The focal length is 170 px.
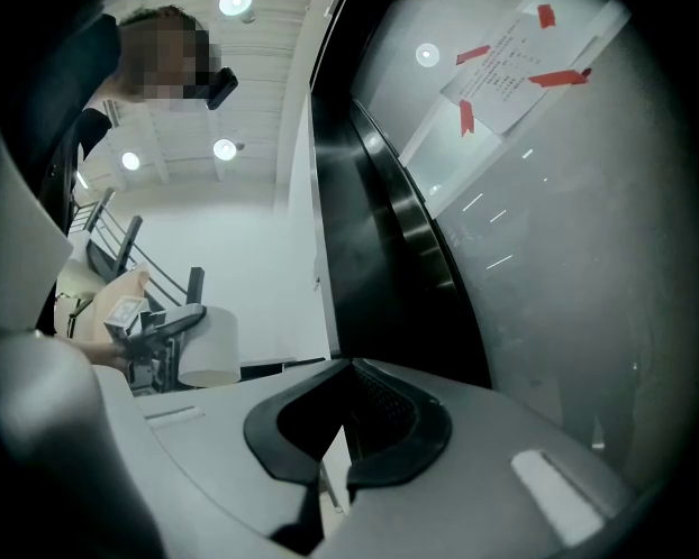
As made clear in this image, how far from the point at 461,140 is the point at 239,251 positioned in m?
4.133

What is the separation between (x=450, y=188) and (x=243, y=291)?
147.07 inches

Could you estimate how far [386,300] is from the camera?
33.2 centimetres

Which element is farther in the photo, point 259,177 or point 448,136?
point 259,177

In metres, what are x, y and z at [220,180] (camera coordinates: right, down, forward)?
(-3.766, -2.886, 3.817)

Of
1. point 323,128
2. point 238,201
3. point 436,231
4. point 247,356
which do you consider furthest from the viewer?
point 238,201

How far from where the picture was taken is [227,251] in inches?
129.69

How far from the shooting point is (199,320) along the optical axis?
194 millimetres

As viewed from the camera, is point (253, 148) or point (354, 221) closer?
point (354, 221)

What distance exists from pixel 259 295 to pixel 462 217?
359.9 centimetres

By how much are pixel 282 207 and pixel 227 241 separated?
5.368 feet

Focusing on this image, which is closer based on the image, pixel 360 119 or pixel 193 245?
pixel 360 119

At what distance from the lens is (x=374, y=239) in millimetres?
386

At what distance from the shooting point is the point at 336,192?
1.358ft

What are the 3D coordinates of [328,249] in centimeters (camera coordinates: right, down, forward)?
(-4.2, -6.0, 33.7)

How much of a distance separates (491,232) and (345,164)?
1.511 ft

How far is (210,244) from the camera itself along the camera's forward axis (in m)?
3.219

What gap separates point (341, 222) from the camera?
37.6 centimetres

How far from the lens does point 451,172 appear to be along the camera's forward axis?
0.941 feet

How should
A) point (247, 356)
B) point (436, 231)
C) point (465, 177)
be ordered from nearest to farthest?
point (465, 177), point (436, 231), point (247, 356)

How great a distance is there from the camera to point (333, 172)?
446 millimetres

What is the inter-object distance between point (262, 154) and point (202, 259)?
312.4cm

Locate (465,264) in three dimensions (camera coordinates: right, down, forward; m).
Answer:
(0.222, -0.028, 0.286)
